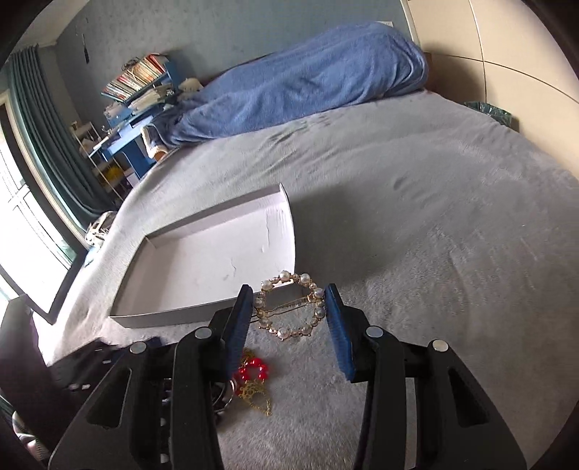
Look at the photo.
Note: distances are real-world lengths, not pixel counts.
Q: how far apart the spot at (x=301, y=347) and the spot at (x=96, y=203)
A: 2230 mm
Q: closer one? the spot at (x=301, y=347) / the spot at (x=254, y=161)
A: the spot at (x=301, y=347)
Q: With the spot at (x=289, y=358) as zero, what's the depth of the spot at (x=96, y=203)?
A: 1302 mm
